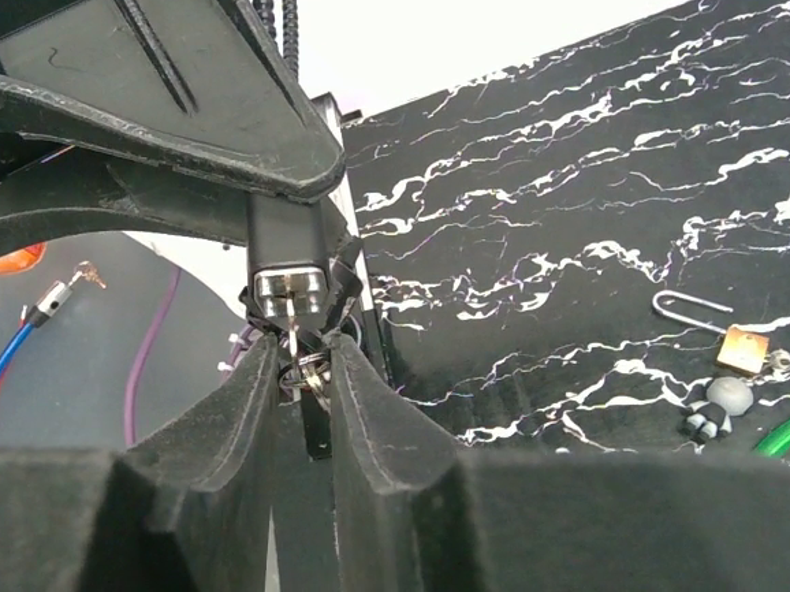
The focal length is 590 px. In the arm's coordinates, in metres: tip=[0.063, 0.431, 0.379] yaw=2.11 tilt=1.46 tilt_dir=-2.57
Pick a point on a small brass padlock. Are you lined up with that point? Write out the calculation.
Small brass padlock: pixel (742, 352)
Going straight down, the gripper lands at: (303, 345)
Error right in the image ≈ 0.212 m
Error up in the image ≈ 0.111 m
Image right, in the arm's axes = (cos(yaw), sin(yaw)) = (cos(2.11), sin(2.11)) = (-0.513, 0.858)
Image up, in the arm's axes = (-sin(yaw), cos(yaw)) = (-0.858, -0.513)
Move = error right × image right + error up × image up = 0.212 × (-0.513, 0.858) + 0.111 × (-0.858, -0.513) = (-0.204, 0.125) m
Target = tip + move = (0.063, 0.431) + (-0.204, 0.125) = (-0.141, 0.556) m
Length of the move = √((-0.204)² + 0.125²) = 0.239 m
Lined up (within 0.02 m)? 0.239 ≥ 0.02, so no
